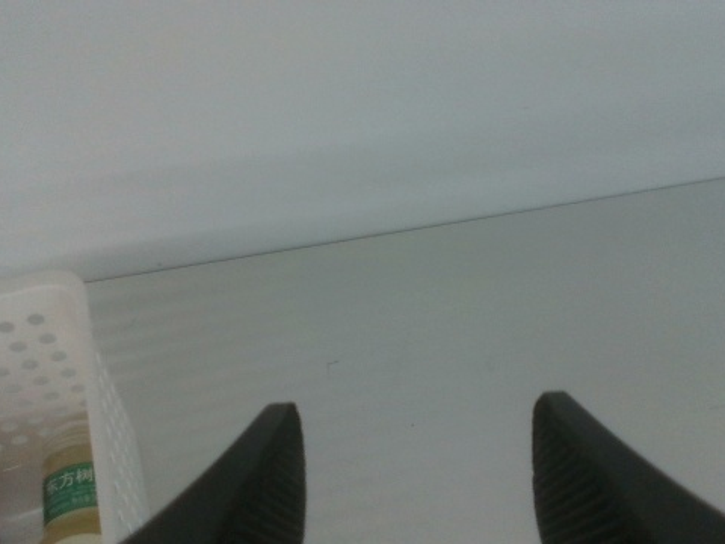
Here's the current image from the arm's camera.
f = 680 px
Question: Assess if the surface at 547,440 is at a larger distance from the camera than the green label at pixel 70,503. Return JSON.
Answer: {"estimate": false}

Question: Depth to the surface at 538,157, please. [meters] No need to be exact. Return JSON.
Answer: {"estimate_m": 0.57}

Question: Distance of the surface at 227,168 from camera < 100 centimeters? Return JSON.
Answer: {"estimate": true}

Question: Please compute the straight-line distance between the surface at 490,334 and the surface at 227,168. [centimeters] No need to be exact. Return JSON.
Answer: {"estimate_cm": 24}

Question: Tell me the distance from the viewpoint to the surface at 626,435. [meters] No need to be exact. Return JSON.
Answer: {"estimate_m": 0.46}

